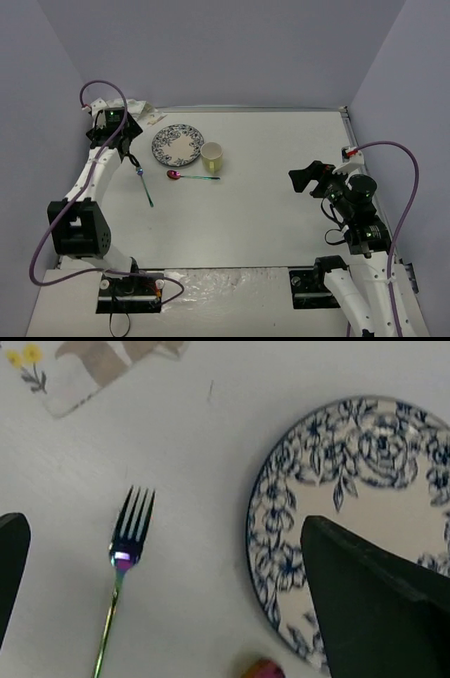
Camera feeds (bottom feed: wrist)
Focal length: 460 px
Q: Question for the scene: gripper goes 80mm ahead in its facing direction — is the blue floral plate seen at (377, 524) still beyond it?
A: Yes.
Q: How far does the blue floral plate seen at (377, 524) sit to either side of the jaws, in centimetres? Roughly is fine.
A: Right 16cm.
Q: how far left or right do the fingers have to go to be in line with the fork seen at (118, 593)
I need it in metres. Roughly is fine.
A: Left 0.04m.
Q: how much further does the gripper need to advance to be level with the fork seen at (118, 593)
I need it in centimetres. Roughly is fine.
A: Around 6cm.
